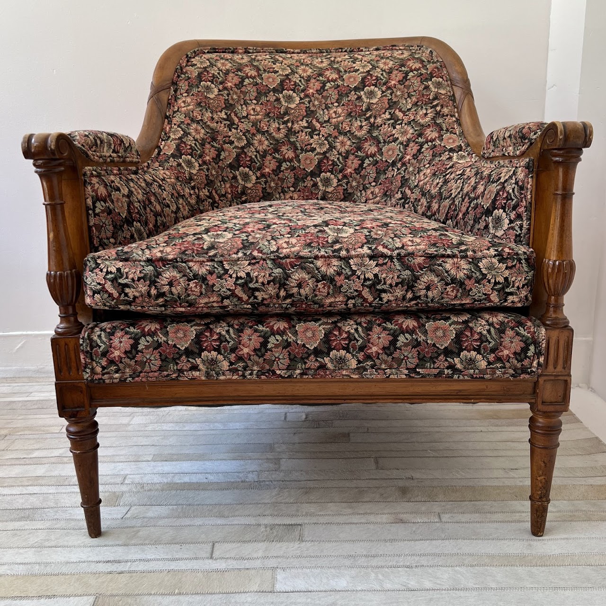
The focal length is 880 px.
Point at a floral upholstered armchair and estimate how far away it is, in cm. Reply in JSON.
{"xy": [311, 241], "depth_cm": 118.7}
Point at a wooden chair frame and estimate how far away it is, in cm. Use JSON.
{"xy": [162, 393], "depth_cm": 120.0}
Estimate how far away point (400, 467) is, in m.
1.402
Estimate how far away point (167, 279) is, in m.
1.151
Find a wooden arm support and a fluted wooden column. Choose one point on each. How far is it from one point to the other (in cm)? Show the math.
Wooden arm support: at (554, 255), depth ≈ 116.2 cm
Fluted wooden column: at (69, 322), depth ≈ 118.1 cm
Difference in the image plane ≈ 65.3 cm
Depth difference = 118.1 − 116.2 = 1.9 cm
Straight-line distance = √(difference in the image plane² + depth difference²) = √(65.3² + 1.9²) = 65.3 cm
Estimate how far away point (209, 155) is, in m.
1.589
